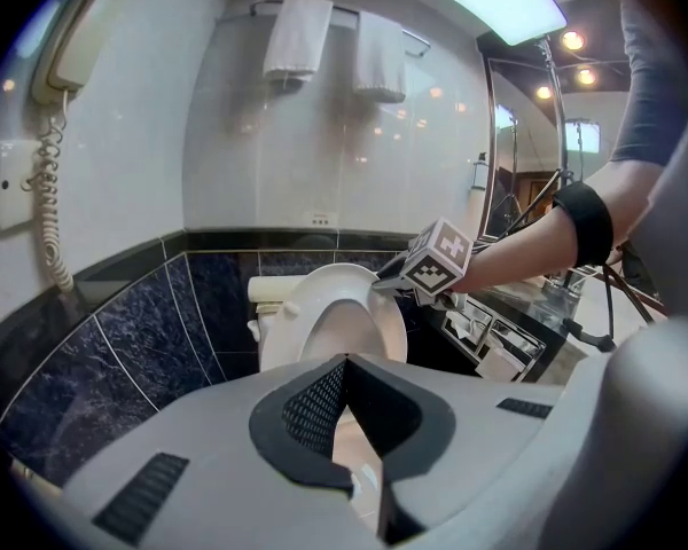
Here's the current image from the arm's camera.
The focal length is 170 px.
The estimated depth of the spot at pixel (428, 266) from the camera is 21.7 cm.
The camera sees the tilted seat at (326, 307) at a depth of 34.7 cm.
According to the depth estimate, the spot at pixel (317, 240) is 51.2 cm from the camera.
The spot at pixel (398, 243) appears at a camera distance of 59.9 cm.
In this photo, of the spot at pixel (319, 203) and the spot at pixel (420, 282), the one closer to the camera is the spot at pixel (420, 282).
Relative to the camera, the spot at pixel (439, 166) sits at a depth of 52.8 cm.
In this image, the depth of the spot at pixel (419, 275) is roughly 23.6 cm.
